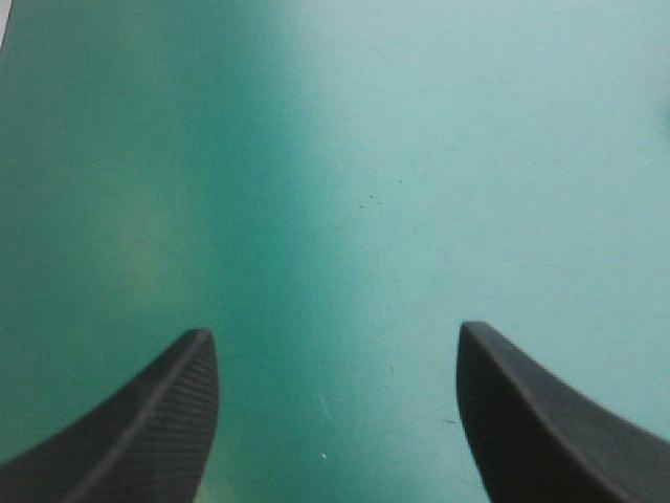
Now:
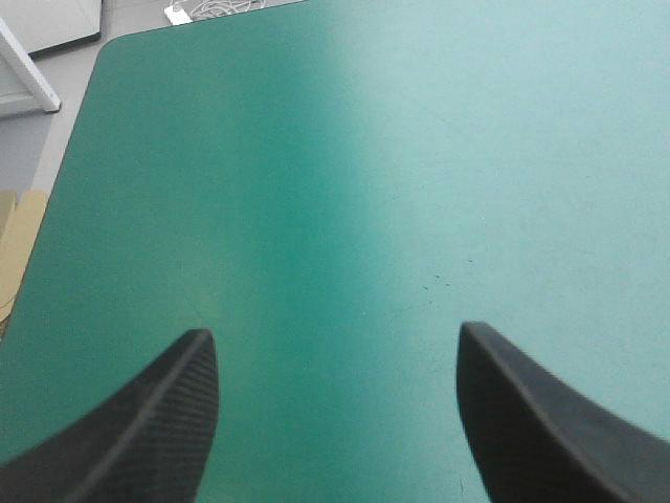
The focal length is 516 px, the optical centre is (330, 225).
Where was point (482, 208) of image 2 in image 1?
[411, 135]
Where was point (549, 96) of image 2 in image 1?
[473, 25]
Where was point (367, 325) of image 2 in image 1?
[308, 249]
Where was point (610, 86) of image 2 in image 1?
[529, 13]
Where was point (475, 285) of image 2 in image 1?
[405, 207]
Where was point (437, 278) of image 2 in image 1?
[370, 203]
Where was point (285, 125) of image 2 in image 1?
[218, 57]
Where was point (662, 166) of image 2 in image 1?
[571, 90]
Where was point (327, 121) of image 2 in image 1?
[260, 52]
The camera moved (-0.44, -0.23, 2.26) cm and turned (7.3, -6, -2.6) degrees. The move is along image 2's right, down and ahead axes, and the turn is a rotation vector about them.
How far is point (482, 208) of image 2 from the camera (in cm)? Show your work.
Match in image 1: (411, 135)
Lens distortion: small
With the camera's turn undone = (411, 135) rotated by (-7.3, 6, 2.6) degrees = (469, 205)
Shift in x = 469 - 482 = -13 px
Pixels from centre = 469 - 330 = 139 px
Depth = (focal length * move right - pixels from centre * move ahead) / shift = (516 * (-0.44) - 139 * 2.26) / (-13) = (-227.04 - 314.14) / (-13) = -541.18 / (-13) = 41.6 cm
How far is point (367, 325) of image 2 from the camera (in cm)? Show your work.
Match in image 1: (308, 249)
Lens distortion: small
With the camera's turn undone = (308, 249) rotated by (-7.3, 6, 2.6) degrees = (360, 316)
Shift in y = 316 - 325 = -9 px, too small to triangulate
Estimated depth ≈ 36.6 cm
